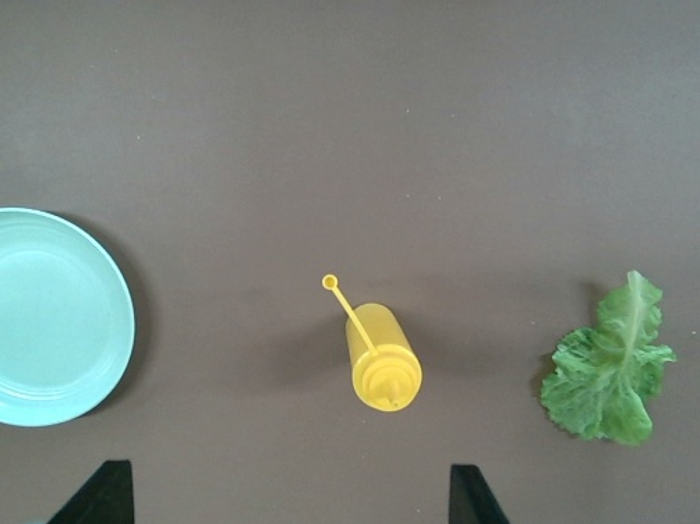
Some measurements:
In this image, the farther of the lettuce leaf seen at (610, 367) and the yellow squeeze bottle seen at (386, 368) from the gripper's fingertips is the lettuce leaf.
To bring the mint green plate seen at (20, 308) to the horizontal middle of the image, push it to the right.
